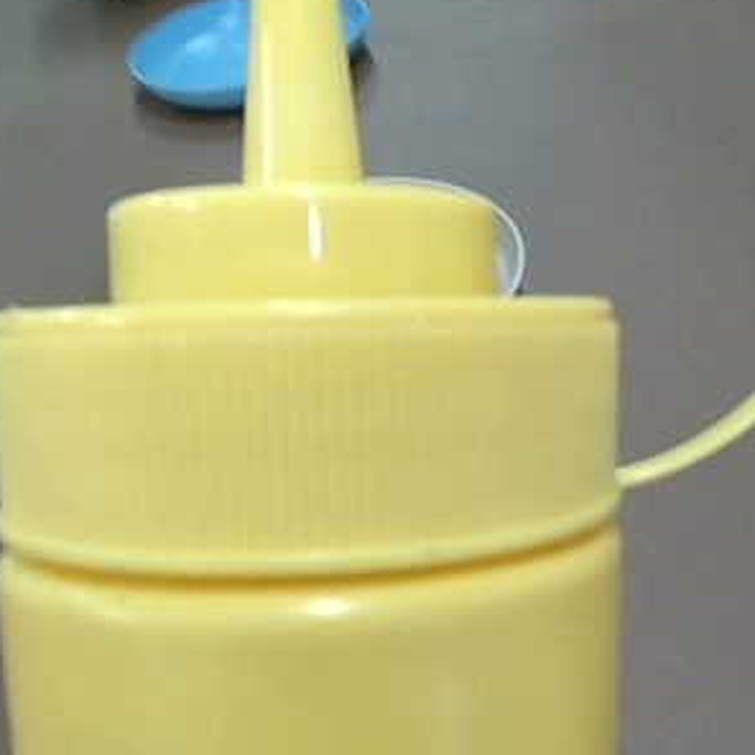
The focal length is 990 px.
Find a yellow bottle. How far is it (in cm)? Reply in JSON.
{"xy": [309, 493], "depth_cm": 6.9}
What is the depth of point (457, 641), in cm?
7.3
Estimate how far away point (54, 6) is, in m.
0.990
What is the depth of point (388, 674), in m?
0.072
